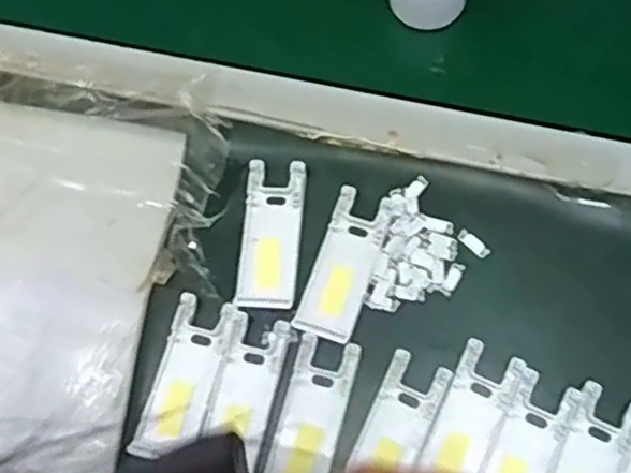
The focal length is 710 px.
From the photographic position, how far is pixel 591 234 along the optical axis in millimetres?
476

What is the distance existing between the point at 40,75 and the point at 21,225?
0.397 ft

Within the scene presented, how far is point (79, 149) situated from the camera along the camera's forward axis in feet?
1.75

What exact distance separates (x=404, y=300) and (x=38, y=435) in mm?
249

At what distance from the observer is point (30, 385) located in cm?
48.5

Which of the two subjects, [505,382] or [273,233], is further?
[273,233]

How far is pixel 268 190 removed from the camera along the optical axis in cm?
51.1

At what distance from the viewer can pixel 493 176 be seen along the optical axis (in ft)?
1.65

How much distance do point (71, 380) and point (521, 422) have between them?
291mm

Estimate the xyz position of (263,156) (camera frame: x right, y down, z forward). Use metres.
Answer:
(-0.037, -0.058, 0.516)

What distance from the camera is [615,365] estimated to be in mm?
447

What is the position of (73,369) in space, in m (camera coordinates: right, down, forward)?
(-0.157, 0.086, 0.483)

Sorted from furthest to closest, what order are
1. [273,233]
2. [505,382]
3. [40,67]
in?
[40,67], [273,233], [505,382]

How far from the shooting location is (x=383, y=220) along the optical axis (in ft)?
1.63

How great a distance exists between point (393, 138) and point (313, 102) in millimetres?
66

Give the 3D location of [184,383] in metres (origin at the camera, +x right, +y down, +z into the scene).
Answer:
(-0.086, 0.096, 0.482)

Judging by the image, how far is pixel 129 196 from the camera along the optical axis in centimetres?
51.9

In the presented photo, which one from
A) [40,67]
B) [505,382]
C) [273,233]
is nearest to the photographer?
[505,382]

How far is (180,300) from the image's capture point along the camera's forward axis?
0.49 meters

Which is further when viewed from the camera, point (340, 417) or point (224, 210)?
point (224, 210)

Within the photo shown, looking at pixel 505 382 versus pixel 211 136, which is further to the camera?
pixel 211 136

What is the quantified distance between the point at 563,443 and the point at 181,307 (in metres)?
0.26

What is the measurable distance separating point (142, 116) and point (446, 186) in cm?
22.9
